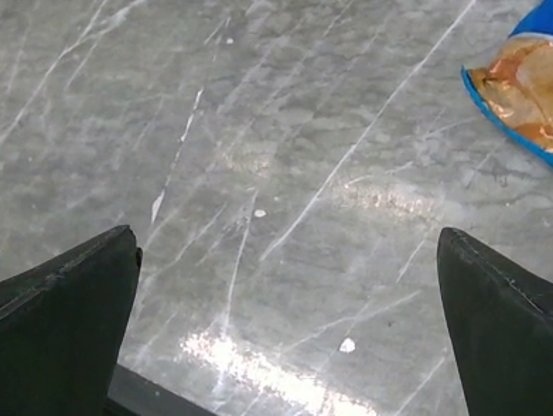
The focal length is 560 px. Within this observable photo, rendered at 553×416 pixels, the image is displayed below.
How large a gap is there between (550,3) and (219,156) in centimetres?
24.1

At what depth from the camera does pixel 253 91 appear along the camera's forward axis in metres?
0.411

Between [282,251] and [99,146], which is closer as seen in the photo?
[282,251]

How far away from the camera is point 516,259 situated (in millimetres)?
314

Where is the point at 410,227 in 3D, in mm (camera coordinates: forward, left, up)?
(342, -83, -12)

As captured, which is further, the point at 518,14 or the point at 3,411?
the point at 518,14

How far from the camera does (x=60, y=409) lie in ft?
0.355

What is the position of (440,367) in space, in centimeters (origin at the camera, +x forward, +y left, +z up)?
(32.0, -9.4, -9.1)

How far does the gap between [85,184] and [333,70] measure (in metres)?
0.223

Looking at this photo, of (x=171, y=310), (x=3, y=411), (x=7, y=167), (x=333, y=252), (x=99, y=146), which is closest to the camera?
(x=3, y=411)

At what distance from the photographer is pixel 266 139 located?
0.398 meters

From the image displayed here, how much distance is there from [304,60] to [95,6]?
8.86 inches

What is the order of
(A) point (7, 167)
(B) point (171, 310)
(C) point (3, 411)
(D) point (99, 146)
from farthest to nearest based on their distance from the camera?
(A) point (7, 167)
(D) point (99, 146)
(B) point (171, 310)
(C) point (3, 411)

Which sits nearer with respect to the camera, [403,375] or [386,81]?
[403,375]

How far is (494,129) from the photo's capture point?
332mm

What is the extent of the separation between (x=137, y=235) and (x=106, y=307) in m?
0.305

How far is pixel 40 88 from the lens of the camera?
509 mm

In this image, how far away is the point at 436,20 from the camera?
1.189 feet

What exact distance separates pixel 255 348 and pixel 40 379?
0.278 meters

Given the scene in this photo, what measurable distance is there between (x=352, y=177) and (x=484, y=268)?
0.258m

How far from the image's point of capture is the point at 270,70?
409 mm

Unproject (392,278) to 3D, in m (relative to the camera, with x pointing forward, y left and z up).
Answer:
(0.341, -0.071, -0.043)

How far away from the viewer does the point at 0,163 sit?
1.670 feet
